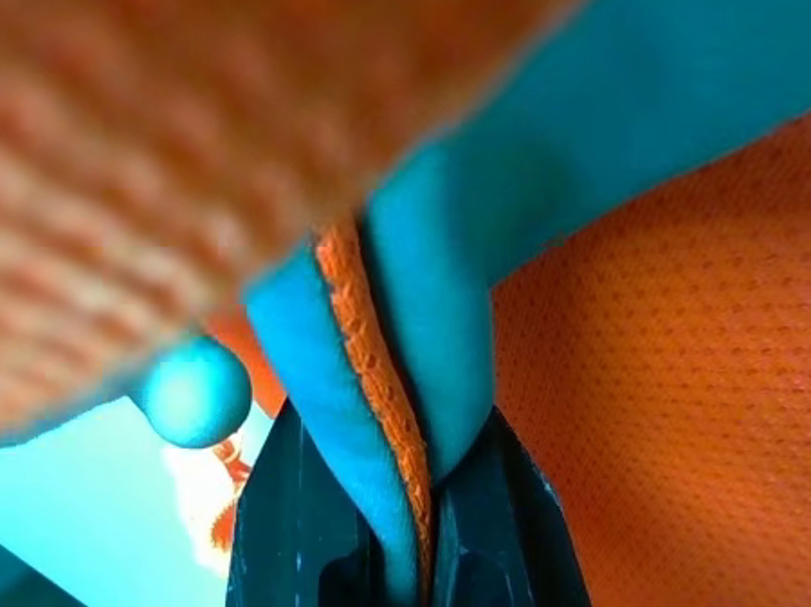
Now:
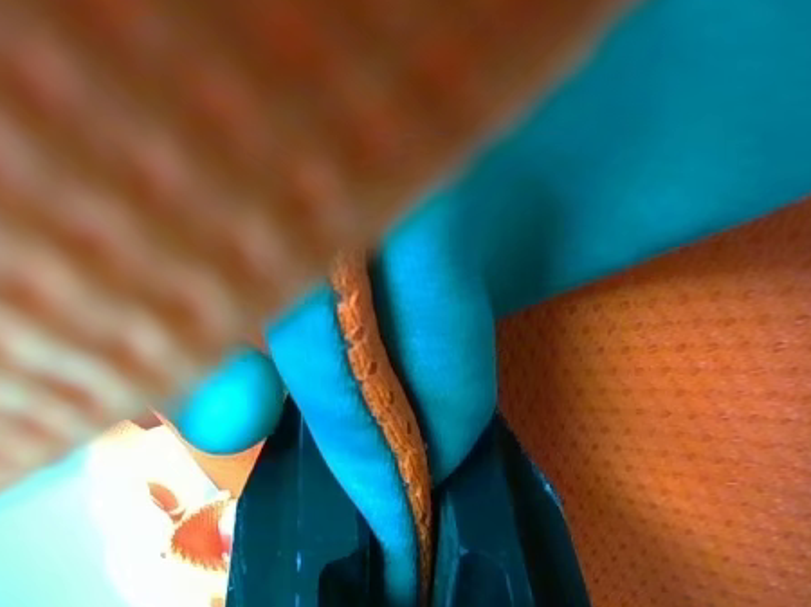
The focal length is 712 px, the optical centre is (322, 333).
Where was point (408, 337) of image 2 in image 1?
moved
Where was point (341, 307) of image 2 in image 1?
moved
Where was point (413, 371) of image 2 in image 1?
moved
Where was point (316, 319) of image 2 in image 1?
moved
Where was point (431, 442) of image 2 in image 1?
on the gripper
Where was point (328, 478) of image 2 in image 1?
on the gripper
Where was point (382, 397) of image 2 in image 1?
moved
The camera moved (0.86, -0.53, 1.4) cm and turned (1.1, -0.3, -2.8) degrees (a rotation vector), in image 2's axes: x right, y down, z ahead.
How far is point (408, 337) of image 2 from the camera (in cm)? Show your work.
Match in image 1: it moved, so can't triangulate
Estimated depth ~ 7.9 cm
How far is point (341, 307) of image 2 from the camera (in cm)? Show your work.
Match in image 1: it moved, so can't triangulate
Estimated depth ~ 7.3 cm
